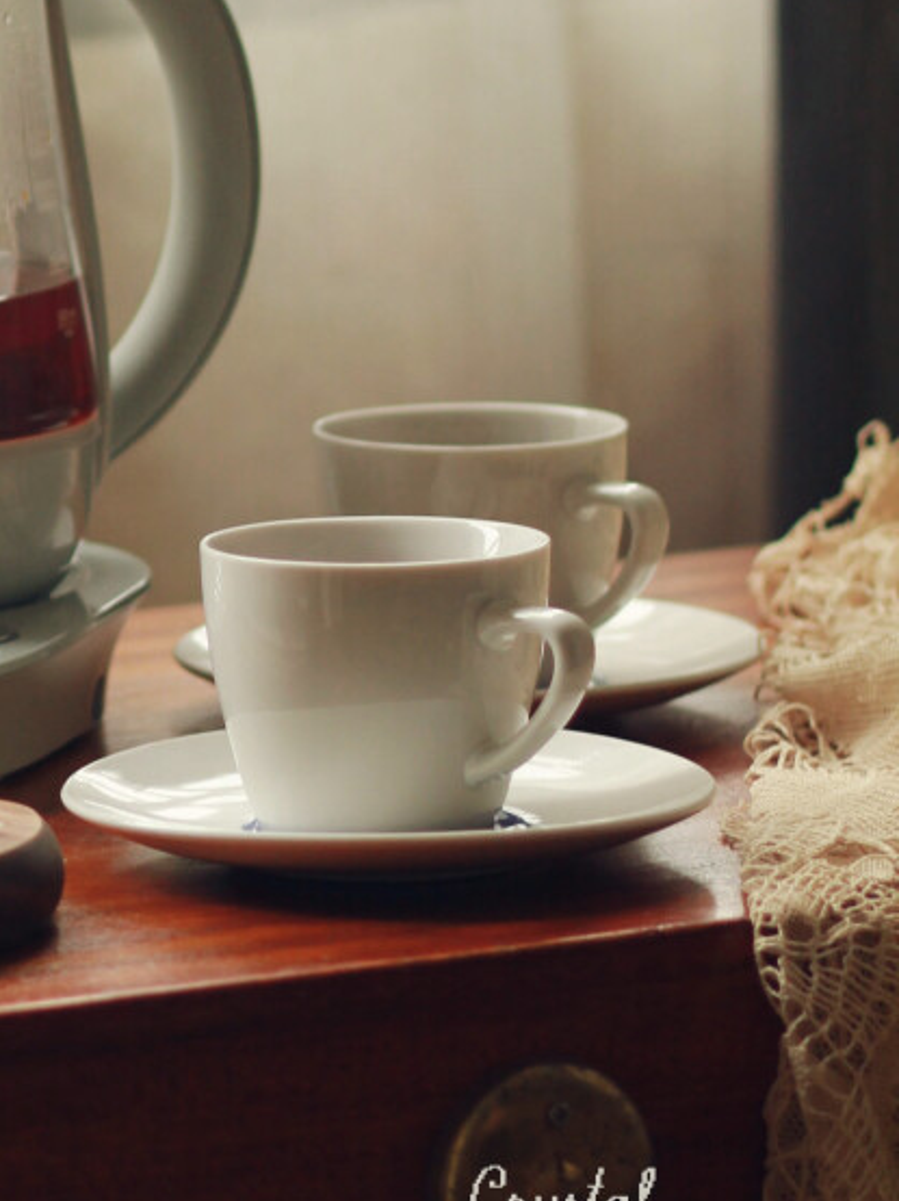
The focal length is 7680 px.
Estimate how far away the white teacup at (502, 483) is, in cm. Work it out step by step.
Edge pixels: (316, 423), (651, 572)
Physical size ≈ 8.8 cm
Apparent size = √((651 - 316)² + (572 - 423)²) = 367 px
Depth = focal length · physical size / apparent size = 7680 · 8.8 / 367 = 184.2 cm
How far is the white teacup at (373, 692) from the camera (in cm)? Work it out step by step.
Edge pixels: (213, 672), (592, 672)
Physical size ≈ 8.5 cm
Apparent size = 592 - 213 = 379 px
Depth = focal length · physical size / apparent size = 7680 · 8.5 / 379 = 172.2 cm
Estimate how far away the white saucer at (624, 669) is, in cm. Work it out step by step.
Edge pixels: (189, 672), (758, 636)
Physical size ≈ 14.1 cm
Apparent size = √((758 - 189)² + (672 - 636)²) = 570 px
Depth = focal length · physical size / apparent size = 7680 · 14.1 / 570 = 190.0 cm
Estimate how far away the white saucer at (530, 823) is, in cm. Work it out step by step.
Edge pixels: (64, 807), (712, 799)
Physical size ≈ 14.8 cm
Apparent size = √((712 - 64)² + (807 - 799)²) = 648 px
Depth = focal length · physical size / apparent size = 7680 · 14.8 / 648 = 175.4 cm
